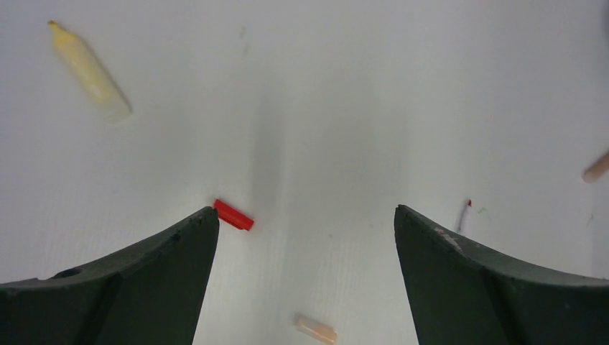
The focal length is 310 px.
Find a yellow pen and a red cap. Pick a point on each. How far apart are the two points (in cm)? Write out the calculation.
Yellow pen: at (90, 72), depth ≈ 27.2 cm
Red cap: at (233, 215), depth ≈ 28.5 cm
Difference in the image plane ≈ 17.8 cm
Depth difference = 28.5 - 27.2 = 1.3 cm
Total distance = √(difference in the image plane² + depth difference²) = √(17.8² + 1.3²) = 17.8 cm
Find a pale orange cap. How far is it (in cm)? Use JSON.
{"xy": [316, 329], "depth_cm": 29.5}
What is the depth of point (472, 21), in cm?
34.4
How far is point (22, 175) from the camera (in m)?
0.266
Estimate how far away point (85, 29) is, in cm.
28.2
